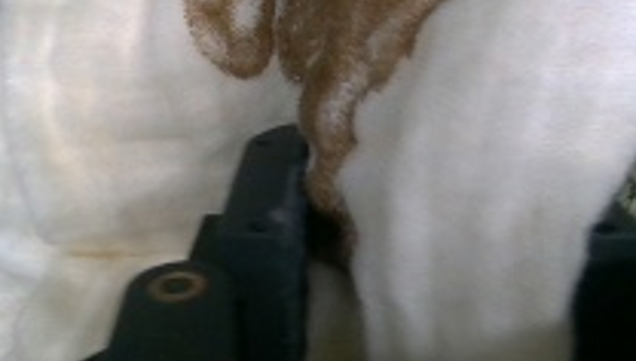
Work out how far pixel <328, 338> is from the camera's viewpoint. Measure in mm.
~91 millimeters
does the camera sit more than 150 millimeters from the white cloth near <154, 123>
no
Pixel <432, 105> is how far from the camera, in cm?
~7.3 centimeters
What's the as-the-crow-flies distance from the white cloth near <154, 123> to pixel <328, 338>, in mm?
~42 millimeters
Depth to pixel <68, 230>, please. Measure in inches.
~4.0 inches
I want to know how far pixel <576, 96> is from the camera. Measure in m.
~0.066 meters
